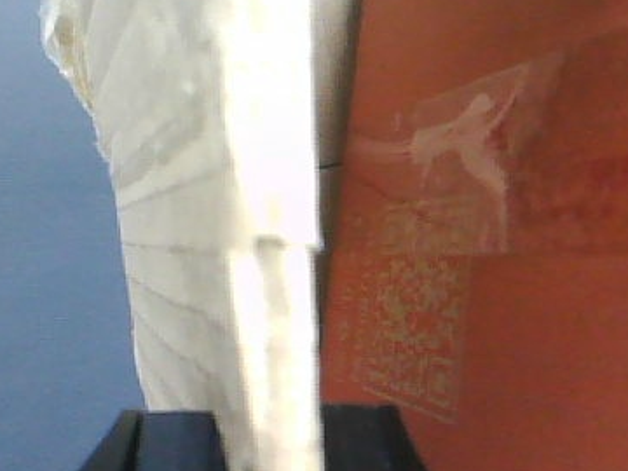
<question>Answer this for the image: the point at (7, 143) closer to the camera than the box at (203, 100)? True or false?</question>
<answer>False</answer>
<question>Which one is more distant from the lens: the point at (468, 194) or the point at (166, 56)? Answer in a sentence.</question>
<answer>The point at (468, 194) sits farther back.</answer>
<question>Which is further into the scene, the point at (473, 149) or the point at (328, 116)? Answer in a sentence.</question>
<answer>It's the point at (328, 116).</answer>
